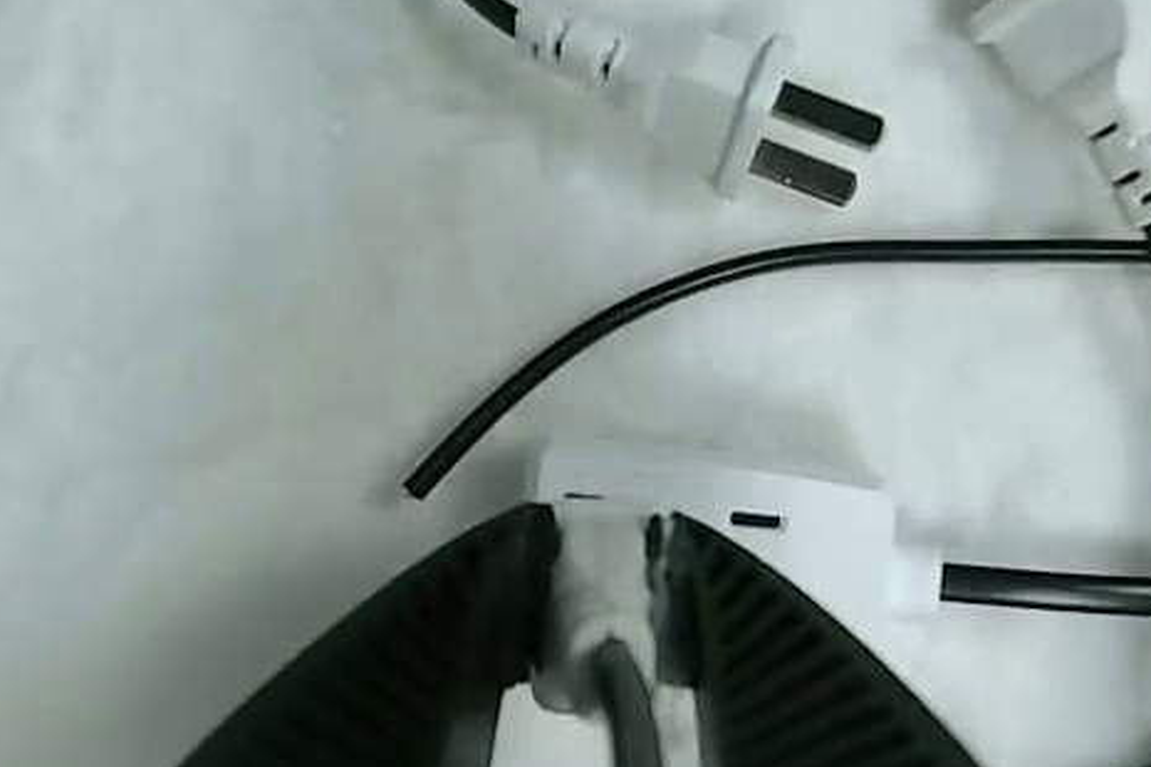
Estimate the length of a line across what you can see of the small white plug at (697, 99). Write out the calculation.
True size ≈ 2.0 cm
Edge pixels: (691, 168), (704, 33)
Apparent size = √((704 - 691)² + (168 - 33)²) = 136 px
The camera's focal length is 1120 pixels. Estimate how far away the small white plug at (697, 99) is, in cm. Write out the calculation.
Distance from the camera = focal length · true size / apparent size = 1120 · 2.0 / 136 = 16.5 cm
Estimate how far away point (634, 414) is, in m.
0.169
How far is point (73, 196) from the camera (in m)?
0.181
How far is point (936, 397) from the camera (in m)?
0.165
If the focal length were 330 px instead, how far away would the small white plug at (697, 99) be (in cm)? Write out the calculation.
Distance from the camera = focal length · true size / apparent size = 330 · 2.0 / 136 = 4.9 cm
